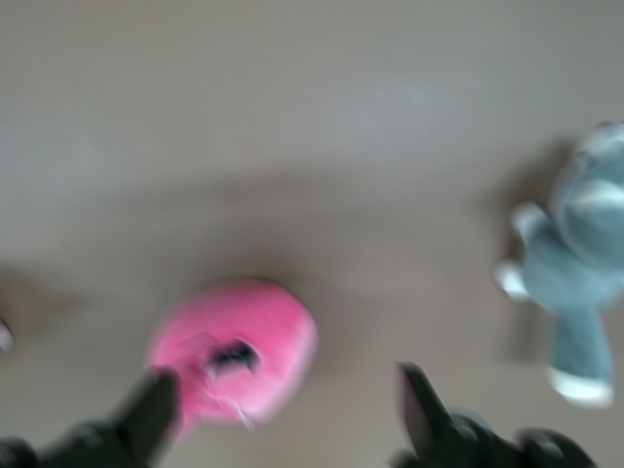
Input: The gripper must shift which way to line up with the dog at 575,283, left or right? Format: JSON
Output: {"answer": "right"}
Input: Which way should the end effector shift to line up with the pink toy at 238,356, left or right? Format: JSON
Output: {"answer": "left"}
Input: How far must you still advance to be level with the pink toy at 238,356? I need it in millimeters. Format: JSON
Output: {"answer_mm": 161}
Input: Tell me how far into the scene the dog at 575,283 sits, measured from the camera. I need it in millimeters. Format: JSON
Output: {"answer_mm": 379}
